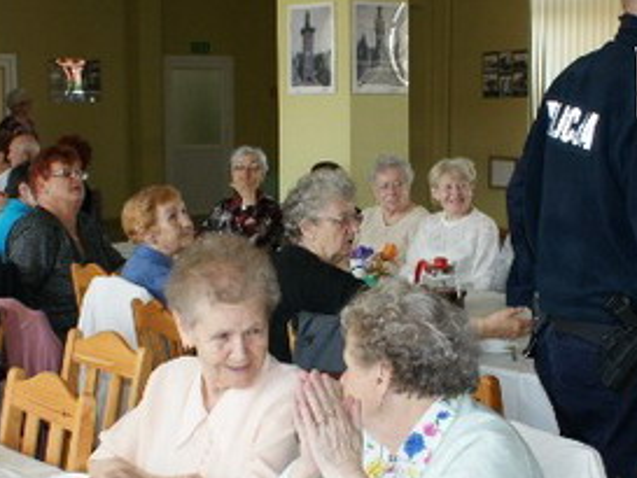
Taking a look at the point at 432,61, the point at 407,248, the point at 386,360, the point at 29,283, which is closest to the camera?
the point at 386,360

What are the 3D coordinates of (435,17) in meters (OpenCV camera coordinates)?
(1.27, -2.42, 15.63)

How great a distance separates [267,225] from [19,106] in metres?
5.49

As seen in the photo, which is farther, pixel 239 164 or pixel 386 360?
pixel 239 164

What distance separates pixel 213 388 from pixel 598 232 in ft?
2.81

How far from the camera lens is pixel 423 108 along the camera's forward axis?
1587cm

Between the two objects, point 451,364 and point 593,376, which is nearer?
point 451,364

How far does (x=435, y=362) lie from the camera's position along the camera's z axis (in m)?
2.20

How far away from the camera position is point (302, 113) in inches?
319

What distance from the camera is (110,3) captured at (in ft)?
53.3

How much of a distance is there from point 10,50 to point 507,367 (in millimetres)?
12587

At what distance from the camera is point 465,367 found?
223 centimetres

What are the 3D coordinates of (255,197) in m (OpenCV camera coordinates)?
(-0.33, -0.22, 7.53)

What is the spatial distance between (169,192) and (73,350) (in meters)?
1.79

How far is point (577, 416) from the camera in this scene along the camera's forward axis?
2.95 meters

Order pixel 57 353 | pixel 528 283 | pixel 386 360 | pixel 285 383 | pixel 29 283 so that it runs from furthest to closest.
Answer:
pixel 29 283
pixel 57 353
pixel 528 283
pixel 285 383
pixel 386 360

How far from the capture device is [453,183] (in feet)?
21.1

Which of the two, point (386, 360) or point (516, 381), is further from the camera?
point (516, 381)

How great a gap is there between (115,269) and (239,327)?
3139 mm

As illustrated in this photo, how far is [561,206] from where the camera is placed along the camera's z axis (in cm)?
303

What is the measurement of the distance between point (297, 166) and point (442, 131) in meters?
7.73

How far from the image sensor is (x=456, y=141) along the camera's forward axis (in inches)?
612

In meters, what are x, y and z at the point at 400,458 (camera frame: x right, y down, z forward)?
(0.13, 0.35, 2.24)
